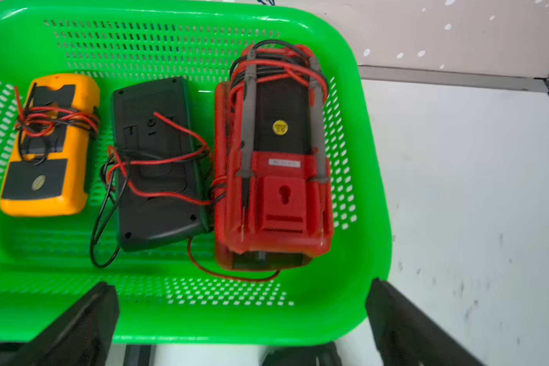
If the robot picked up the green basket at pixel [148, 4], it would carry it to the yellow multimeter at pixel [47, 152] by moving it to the left in the frame.
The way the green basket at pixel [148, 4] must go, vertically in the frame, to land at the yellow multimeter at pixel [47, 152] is down.
